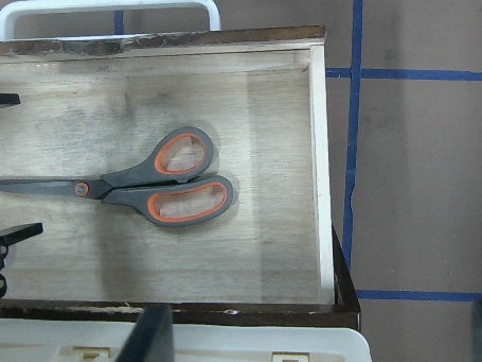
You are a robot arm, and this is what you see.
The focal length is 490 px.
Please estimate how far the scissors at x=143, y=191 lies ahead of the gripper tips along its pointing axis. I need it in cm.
Approximately 23.4 centimeters
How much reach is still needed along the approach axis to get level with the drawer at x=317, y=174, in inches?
Approximately 7.7 inches
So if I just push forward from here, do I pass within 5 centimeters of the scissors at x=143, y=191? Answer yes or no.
No
